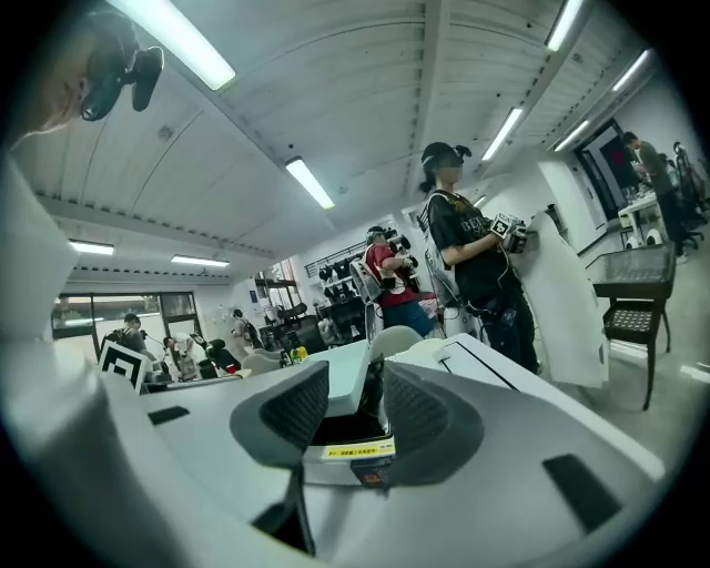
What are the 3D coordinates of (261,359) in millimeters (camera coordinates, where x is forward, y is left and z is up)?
(1580, 1008, -839)

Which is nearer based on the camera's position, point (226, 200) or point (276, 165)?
point (276, 165)

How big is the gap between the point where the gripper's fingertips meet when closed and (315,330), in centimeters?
179.2

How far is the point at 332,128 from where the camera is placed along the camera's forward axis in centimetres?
146.6

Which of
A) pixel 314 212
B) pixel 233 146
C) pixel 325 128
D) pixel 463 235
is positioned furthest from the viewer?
pixel 314 212

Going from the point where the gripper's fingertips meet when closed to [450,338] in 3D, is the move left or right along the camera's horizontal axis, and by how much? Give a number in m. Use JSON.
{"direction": "right", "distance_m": 0.320}

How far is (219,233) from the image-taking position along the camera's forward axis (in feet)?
7.823

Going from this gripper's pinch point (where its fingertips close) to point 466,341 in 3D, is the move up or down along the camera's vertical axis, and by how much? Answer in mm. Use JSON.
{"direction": "down", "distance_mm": 123}

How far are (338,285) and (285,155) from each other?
2.263 meters

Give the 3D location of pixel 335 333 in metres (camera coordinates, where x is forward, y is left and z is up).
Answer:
(2.175, 0.257, -0.682)

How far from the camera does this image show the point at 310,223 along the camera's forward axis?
11.055ft

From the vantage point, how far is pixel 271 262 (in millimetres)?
4243

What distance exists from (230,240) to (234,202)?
1098mm

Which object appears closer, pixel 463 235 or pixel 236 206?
pixel 463 235

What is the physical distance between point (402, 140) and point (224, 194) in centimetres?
252.1

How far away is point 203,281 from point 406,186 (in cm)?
519.8

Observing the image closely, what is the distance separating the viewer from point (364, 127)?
156.7 cm

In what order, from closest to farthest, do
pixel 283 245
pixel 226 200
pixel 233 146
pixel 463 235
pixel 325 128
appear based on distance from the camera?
pixel 463 235 → pixel 233 146 → pixel 325 128 → pixel 226 200 → pixel 283 245

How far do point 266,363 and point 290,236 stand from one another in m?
2.814

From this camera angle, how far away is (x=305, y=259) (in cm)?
476.0

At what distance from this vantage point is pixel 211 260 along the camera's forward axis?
2.465 m

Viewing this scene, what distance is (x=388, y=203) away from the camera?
3.581 m

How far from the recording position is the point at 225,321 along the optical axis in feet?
10.996

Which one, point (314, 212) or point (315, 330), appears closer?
point (315, 330)

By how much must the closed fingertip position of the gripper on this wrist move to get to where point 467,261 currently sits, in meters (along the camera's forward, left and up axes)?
(0.585, -0.530, 0.151)

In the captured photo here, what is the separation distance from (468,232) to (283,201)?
260.0 cm

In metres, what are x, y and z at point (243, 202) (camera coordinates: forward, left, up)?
(2.020, 1.598, 1.147)
